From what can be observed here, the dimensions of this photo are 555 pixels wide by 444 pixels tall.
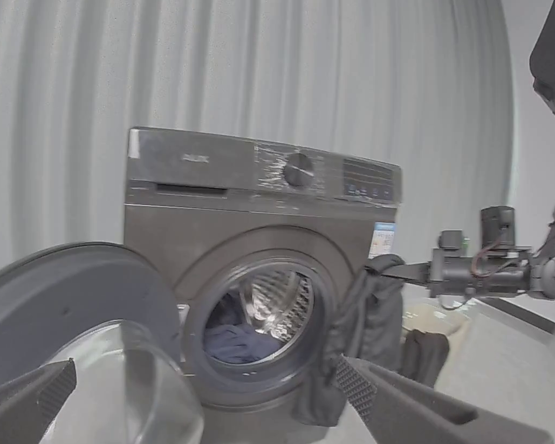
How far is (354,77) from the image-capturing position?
1.221 m

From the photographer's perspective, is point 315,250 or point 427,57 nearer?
point 315,250

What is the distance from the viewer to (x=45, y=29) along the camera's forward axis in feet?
1.995

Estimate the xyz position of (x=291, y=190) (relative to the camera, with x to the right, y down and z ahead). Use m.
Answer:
(0.026, -0.056, 0.513)

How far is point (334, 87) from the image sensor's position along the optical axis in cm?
115.9

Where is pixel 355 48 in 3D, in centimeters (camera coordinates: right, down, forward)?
(39.5, -78.9, 119.6)

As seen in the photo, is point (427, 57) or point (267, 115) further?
point (427, 57)

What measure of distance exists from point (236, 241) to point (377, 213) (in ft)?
1.076

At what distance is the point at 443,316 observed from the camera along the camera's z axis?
1171 millimetres

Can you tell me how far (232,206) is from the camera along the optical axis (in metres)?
0.477

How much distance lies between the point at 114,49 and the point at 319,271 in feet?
3.098

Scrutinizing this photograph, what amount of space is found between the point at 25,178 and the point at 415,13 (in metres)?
2.073

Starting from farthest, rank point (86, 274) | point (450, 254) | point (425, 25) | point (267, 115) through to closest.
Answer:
point (425, 25) > point (267, 115) > point (450, 254) > point (86, 274)

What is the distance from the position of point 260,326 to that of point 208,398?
13.91 inches

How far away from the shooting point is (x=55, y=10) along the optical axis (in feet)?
1.992

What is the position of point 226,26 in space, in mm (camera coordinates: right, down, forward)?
(-154, -739, 915)

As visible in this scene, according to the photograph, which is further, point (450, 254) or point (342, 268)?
point (342, 268)

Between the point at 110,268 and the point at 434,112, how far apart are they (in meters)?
1.812

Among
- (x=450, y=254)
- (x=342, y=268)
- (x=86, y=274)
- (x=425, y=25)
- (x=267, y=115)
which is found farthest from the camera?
(x=425, y=25)

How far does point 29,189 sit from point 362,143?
1379 millimetres

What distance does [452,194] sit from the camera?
5.660 feet

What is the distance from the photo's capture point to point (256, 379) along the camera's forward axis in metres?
0.609

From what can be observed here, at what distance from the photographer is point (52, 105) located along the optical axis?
69.2 centimetres
